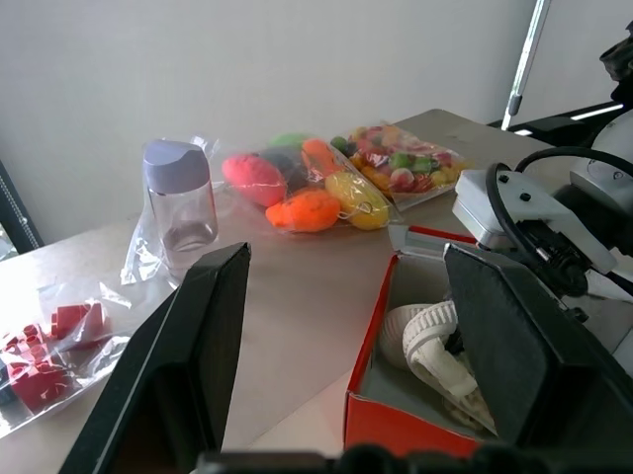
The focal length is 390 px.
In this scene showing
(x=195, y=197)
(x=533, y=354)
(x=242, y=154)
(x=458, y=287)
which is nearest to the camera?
(x=533, y=354)

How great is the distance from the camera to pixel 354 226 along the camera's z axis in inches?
17.76

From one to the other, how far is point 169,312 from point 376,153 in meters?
0.490

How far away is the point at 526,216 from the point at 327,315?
0.625 feet

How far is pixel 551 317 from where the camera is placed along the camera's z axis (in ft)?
0.214

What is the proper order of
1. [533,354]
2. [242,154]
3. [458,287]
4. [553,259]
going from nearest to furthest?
[533,354] < [458,287] < [553,259] < [242,154]

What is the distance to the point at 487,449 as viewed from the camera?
5.2 cm

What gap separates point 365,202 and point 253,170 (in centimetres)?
12.8

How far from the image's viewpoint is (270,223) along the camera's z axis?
1.398ft

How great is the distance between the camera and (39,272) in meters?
0.382

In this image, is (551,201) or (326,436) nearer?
(551,201)

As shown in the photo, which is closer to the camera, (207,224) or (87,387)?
(87,387)

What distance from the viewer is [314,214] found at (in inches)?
16.36

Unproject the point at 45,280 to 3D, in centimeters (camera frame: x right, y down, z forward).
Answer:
(-26.3, 4.2, 37.1)

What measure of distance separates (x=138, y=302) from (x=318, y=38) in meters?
0.622

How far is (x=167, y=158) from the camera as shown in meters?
0.302

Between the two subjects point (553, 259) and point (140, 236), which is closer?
point (553, 259)

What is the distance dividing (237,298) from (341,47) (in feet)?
2.624

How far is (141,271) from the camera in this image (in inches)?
14.15

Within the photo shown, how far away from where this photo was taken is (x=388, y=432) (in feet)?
0.696

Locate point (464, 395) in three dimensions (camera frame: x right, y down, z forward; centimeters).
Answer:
(9.0, 9.6, 23.3)

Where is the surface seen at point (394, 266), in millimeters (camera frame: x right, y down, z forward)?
(61, 22, 304)

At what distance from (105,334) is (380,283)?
243 millimetres
